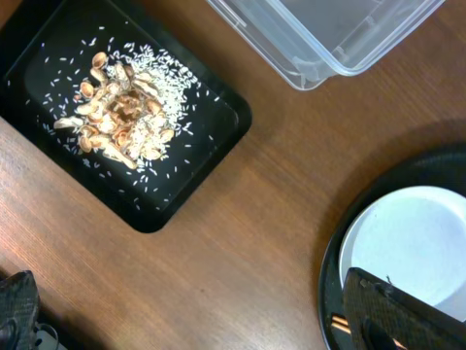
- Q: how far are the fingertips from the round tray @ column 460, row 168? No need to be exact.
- 43 cm
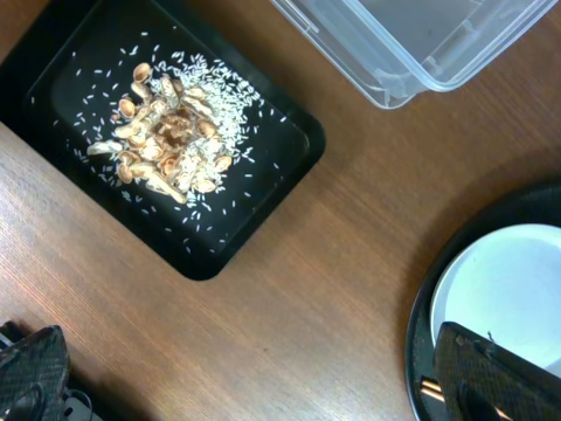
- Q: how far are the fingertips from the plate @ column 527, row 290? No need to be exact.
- 41 cm
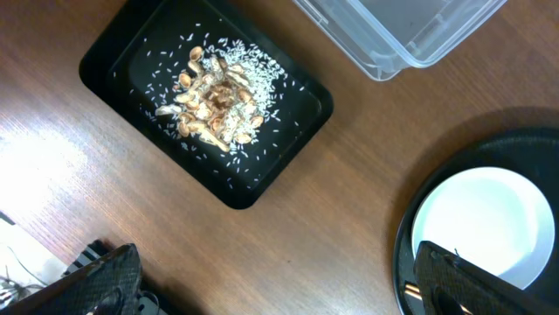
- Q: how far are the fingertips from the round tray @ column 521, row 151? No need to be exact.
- 43 cm
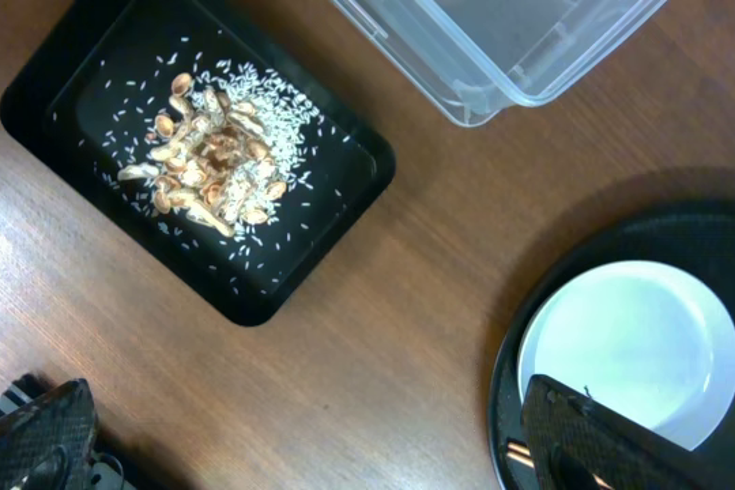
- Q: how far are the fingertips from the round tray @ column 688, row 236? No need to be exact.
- 43 cm
